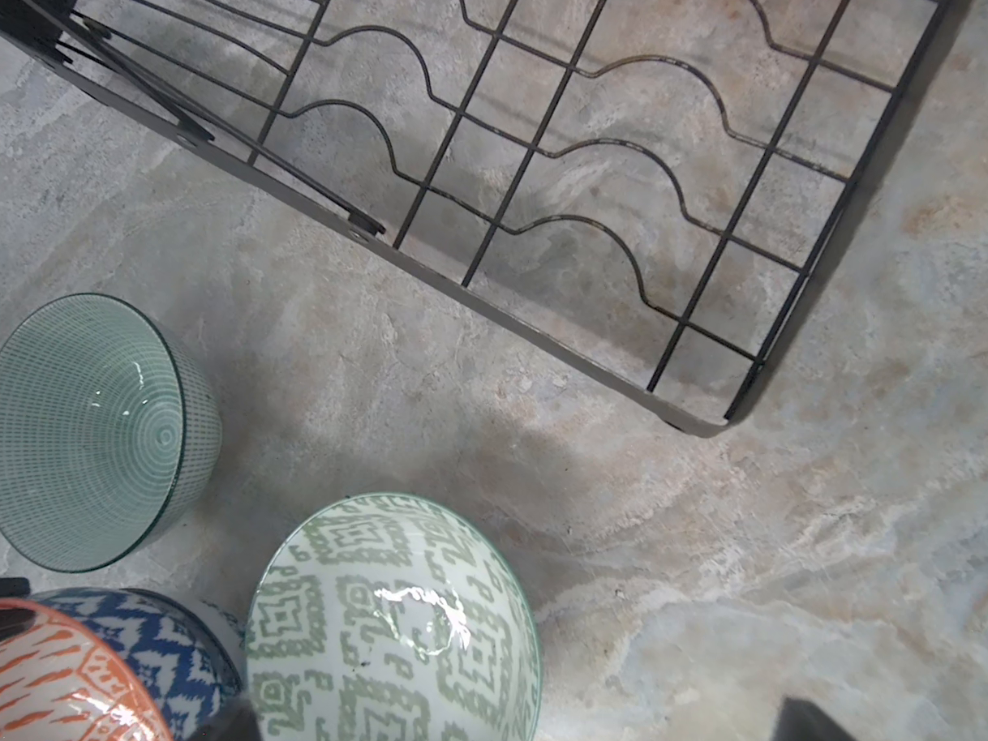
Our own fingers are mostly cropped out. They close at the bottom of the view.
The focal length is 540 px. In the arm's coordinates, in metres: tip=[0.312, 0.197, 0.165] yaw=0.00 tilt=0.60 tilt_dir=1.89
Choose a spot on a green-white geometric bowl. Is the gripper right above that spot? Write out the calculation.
Green-white geometric bowl: at (395, 674)
Going straight down, the gripper lands at: (585, 576)
Error right in the image ≈ -0.086 m
Error up in the image ≈ -0.041 m
Image right, in the arm's axes = (cos(yaw), sin(yaw)) = (cos(0.00), sin(0.00)) = (1.000, 0.000)
Image up, in the arm's axes = (-sin(yaw), cos(yaw)) = (0.000, 1.000)
Move = error right × image right + error up × image up = -0.086 × (1.000, 0.000) + (-0.041) × (0.000, 1.000) = (-0.086, -0.041) m
New position = tip + move = (0.312, 0.197) + (-0.086, -0.041) = (0.226, 0.156) m
Distance to move = √((-0.086)² + (-0.041)²) = 0.095 m
Lined up (within 0.02 m)? 0.095 ≥ 0.02, so no
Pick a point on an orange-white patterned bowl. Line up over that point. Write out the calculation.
Orange-white patterned bowl: at (44, 731)
Going straight down, the gripper lands at: (585, 576)
Error right in the image ≈ -0.221 m
Error up in the image ≈ -0.057 m
Image right, in the arm's axes = (cos(yaw), sin(yaw)) = (cos(0.00), sin(0.00)) = (1.000, 0.000)
Image up, in the arm's axes = (-sin(yaw), cos(yaw)) = (0.000, 1.000)
Move = error right × image right + error up × image up = -0.221 × (1.000, 0.000) + (-0.057) × (0.000, 1.000) = (-0.221, -0.057) m
New position = tip + move = (0.312, 0.197) + (-0.221, -0.057) = (0.091, 0.140) m
Distance to move = √((-0.221)² + (-0.057)²) = 0.228 m
Lined up before moving (within 0.02 m)? 0.228 ≥ 0.02, so no
